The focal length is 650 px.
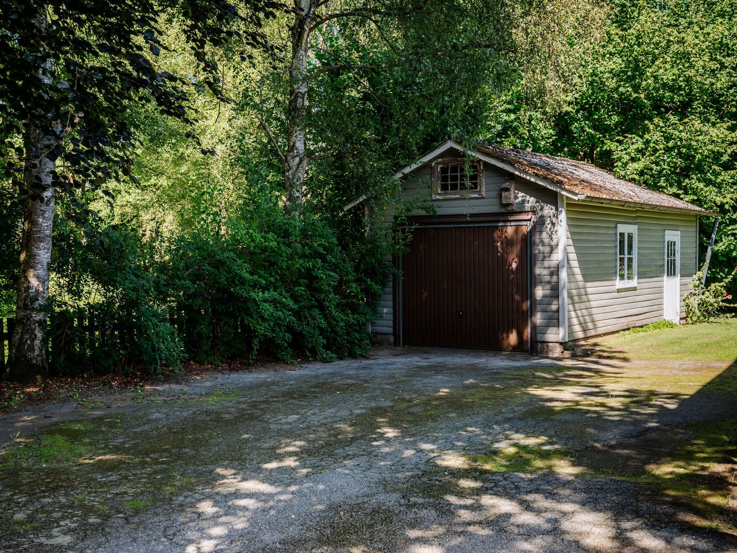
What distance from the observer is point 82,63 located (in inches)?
219

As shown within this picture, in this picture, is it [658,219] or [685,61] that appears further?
[685,61]

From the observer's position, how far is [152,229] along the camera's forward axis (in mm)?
10871

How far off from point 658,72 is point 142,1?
59.8ft

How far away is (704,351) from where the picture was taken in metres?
12.4

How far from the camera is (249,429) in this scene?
6.76 m

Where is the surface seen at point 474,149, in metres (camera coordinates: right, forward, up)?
(1.99, 12.27, 2.39)

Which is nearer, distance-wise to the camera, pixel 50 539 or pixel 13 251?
pixel 50 539

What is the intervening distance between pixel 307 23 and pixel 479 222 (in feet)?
16.6

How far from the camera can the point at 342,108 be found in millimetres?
13155

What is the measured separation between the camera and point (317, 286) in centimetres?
1185

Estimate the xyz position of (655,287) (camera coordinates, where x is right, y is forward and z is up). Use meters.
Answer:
(7.19, 16.44, -0.27)

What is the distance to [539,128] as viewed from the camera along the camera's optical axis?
2228cm

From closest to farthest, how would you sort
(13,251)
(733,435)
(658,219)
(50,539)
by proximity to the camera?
(50,539)
(733,435)
(13,251)
(658,219)

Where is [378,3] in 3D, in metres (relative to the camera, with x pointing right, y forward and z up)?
(0.21, 13.34, 5.61)

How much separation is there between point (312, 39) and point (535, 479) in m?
16.9

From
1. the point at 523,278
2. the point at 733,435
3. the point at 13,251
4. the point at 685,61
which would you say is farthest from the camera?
the point at 685,61

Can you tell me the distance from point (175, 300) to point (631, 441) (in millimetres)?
6779

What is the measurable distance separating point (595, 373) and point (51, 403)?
7.90 meters

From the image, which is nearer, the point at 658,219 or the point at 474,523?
the point at 474,523

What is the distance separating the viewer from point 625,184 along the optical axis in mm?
17193

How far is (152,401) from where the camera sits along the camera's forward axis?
8.23 metres

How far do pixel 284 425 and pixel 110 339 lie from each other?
12.7ft
